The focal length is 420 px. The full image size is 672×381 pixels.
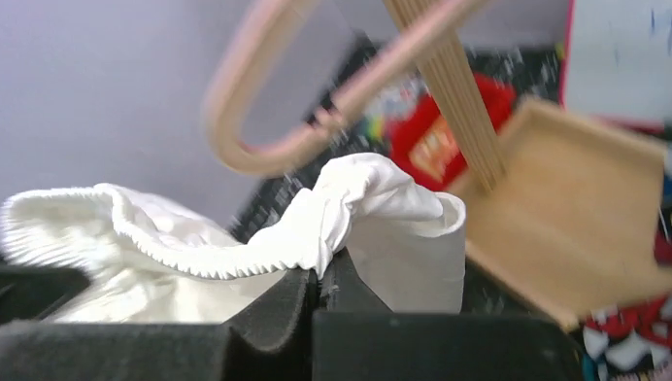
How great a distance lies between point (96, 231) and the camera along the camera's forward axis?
0.801 feet

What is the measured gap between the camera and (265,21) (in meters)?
0.217

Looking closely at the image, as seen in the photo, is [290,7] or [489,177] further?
[489,177]

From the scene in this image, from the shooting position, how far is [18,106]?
0.599 meters

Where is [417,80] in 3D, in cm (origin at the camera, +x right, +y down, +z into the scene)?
(15.2, -20.5, 78.7)

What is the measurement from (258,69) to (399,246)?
0.125 meters

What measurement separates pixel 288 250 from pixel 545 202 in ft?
1.692

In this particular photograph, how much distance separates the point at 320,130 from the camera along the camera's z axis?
0.283m

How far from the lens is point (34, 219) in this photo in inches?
9.50

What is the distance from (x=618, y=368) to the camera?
385 mm

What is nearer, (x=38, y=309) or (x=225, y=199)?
(x=38, y=309)

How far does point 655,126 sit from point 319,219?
0.561m

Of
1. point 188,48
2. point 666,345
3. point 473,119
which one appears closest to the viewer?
point 666,345

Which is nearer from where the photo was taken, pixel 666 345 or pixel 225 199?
pixel 666 345

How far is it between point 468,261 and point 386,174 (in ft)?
1.389

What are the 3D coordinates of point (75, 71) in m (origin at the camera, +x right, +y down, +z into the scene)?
(-0.385, -0.176, 0.633)

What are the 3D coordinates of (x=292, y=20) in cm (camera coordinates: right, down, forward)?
(-2.2, -8.8, 22.3)

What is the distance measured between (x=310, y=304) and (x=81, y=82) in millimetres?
694

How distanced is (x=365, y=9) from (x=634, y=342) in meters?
0.758

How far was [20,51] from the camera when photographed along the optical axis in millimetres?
584

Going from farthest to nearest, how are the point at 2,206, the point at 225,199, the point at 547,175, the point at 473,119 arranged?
1. the point at 225,199
2. the point at 2,206
3. the point at 547,175
4. the point at 473,119

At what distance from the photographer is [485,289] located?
0.536m

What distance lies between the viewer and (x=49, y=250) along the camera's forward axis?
0.236 m
